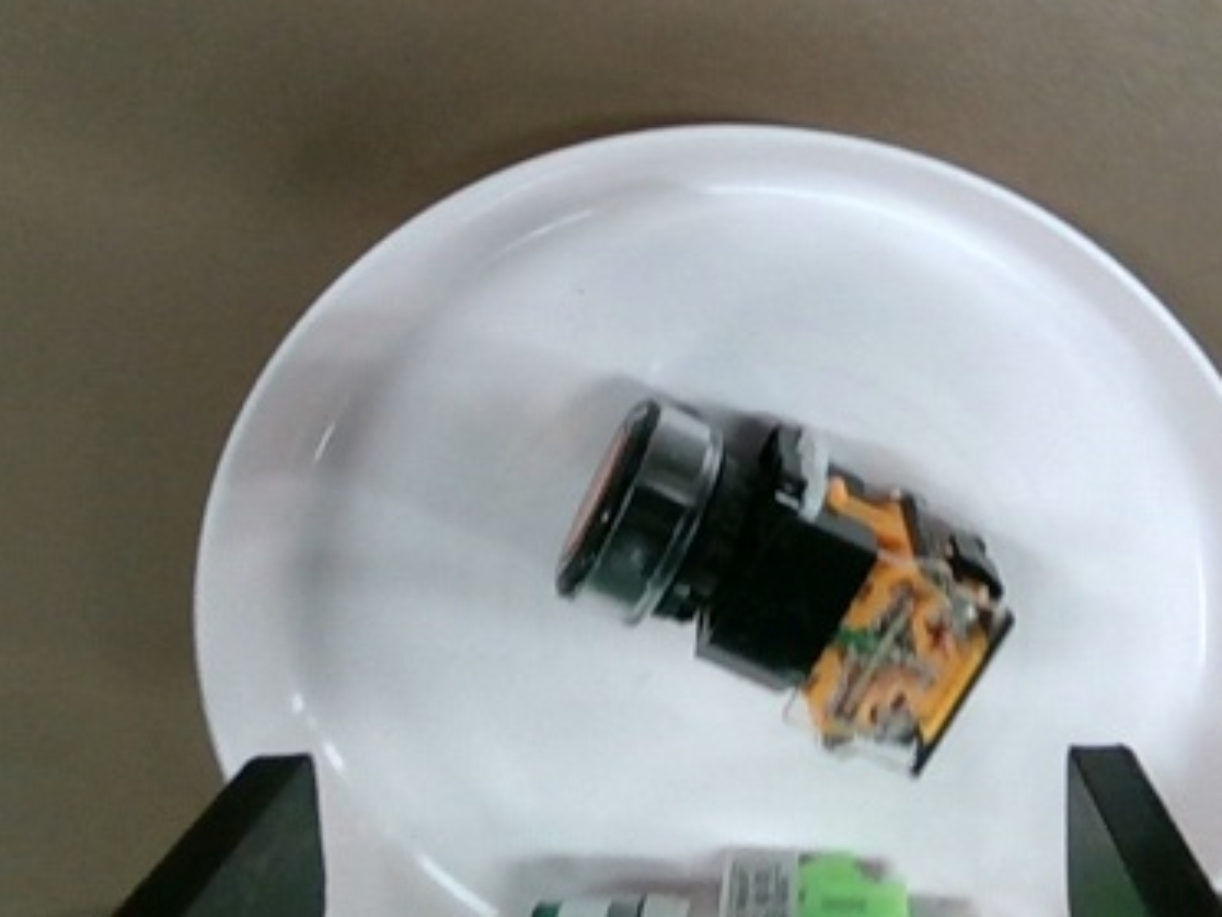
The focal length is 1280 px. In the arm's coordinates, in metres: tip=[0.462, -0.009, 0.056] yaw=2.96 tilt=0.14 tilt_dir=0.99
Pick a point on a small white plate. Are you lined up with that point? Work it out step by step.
Small white plate: at (770, 221)
Spot straight below the gripper: (715, 646)
Offset right in the image ≈ 0.008 m
Offset up in the image ≈ 0.061 m
Image right, in the arm's axes = (cos(yaw), sin(yaw)) = (cos(2.96), sin(2.96)) = (-0.984, 0.181)
Image up, in the arm's axes = (-sin(yaw), cos(yaw)) = (-0.181, -0.984)
Move = offset right * image right + offset up * image up = 0.008 * (-0.984, 0.181) + 0.061 * (-0.181, -0.984) = (-0.019, -0.059) m
Goal = tip + move = (0.462, -0.009) + (-0.019, -0.059) = (0.443, -0.068) m
Length of the move = sqrt((-0.019)^2 + (-0.059)^2) = 0.062 m
Lined up (within 0.02 m)? 0.062 >= 0.02, so no
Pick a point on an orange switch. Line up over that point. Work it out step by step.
Orange switch: at (770, 583)
Spot straight below the gripper: (715, 646)
Offset right in the image ≈ 0.008 m
Offset up in the image ≈ 0.011 m
Image right, in the arm's axes = (cos(yaw), sin(yaw)) = (cos(2.96), sin(2.96)) = (-0.984, 0.181)
Image up, in the arm's axes = (-sin(yaw), cos(yaw)) = (-0.181, -0.984)
Move = offset right * image right + offset up * image up = 0.008 * (-0.984, 0.181) + 0.011 * (-0.181, -0.984) = (-0.010, -0.009) m
Goal = tip + move = (0.462, -0.009) + (-0.010, -0.009) = (0.452, -0.018) m
Length of the move = sqrt((-0.010)^2 + (-0.009)^2) = 0.013 m
Already lined up (within 0.02 m)? 0.013 < 0.02, so yes
